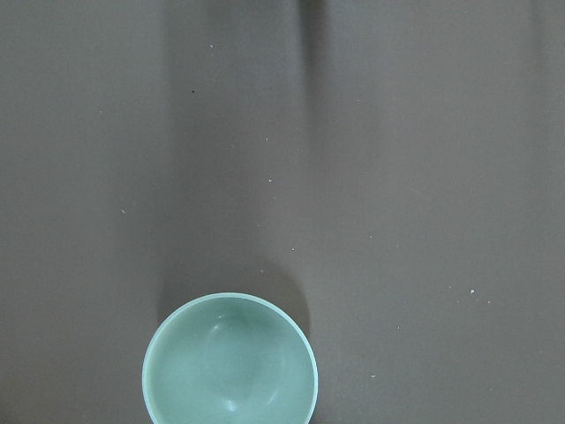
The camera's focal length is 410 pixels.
**Question:** Check whether the distance from the camera to the spot at pixel x=192, y=31 exceeds 0.6 m. Write 1 for yes and 0 for no.
**Answer:** 0

**Question:** What's the straight distance from the spot at pixel x=18, y=174 over to the spot at pixel x=22, y=153?
**Answer:** That's roughly 0.020 m.

**Question:** does the spot at pixel x=22, y=153 exceed 0.8 m in distance from the camera
Write 1 for yes and 0 for no.
**Answer:** 0

**Question:** Estimate the distance from the camera to the spot at pixel x=151, y=159.
**Answer:** Estimated at 0.367 m.

**Question:** Find the distance between the spot at pixel x=344, y=336 and the camera.
**Answer:** About 0.364 m from the camera.

**Question:** The spot at pixel x=297, y=289 is less than 0.2 m from camera, true? Write 1 for yes and 0 for no.
**Answer:** 0

**Question:** Compute the norm of the vector from the spot at pixel x=479, y=368 to the spot at pixel x=344, y=336.
**Answer:** Roughly 0.122 m in a straight line.

